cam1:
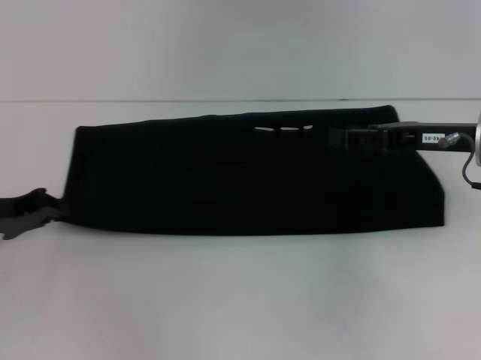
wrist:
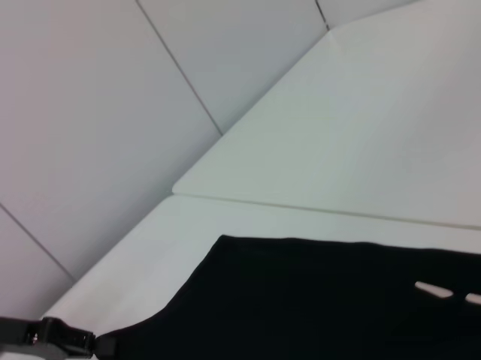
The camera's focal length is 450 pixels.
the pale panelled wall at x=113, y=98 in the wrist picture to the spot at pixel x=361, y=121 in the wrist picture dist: 0.433 m
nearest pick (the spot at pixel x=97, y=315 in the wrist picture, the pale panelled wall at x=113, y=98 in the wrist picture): the spot at pixel x=97, y=315 in the wrist picture
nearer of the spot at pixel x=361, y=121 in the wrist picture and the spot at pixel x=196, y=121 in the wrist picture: the spot at pixel x=361, y=121 in the wrist picture
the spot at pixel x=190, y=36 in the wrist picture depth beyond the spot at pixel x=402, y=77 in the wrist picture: 0.170 m
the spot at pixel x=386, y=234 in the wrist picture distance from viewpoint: 0.454 m
